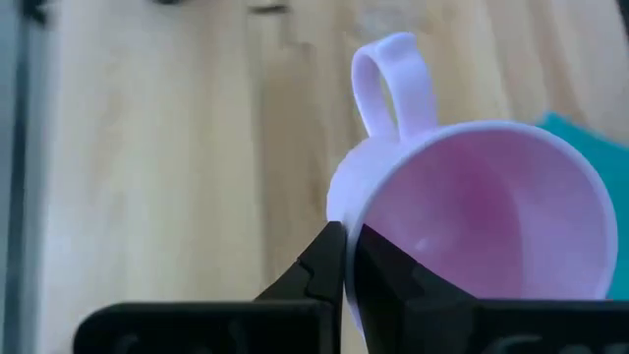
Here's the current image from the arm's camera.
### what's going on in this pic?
A wrist camera view shows black gripper fingers pinching the rim of a lilac-pink cup, with a blurry wooden surface and something teal behind it.

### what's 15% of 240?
It's 36

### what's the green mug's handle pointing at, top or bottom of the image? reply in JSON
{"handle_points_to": "top", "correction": "the mug is pale pink/lilac, not green"}

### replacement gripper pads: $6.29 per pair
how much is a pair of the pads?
A pair of the pads costs $6.29.

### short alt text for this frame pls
A black gripper holds a pale pink mug by its rim above a light wooden surface.

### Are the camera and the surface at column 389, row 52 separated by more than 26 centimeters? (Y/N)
N

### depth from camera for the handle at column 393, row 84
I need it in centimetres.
approx. 11.3 centimeters

